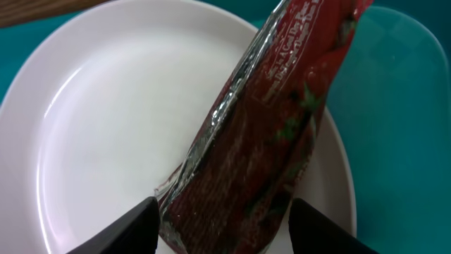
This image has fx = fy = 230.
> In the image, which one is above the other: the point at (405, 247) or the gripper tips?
The gripper tips
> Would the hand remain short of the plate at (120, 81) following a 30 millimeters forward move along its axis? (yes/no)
Yes
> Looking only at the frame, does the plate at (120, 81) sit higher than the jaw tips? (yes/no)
Yes
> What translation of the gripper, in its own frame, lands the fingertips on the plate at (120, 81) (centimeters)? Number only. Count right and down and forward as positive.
(-6, -4, 5)
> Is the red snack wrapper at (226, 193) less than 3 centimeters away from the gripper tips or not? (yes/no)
Yes
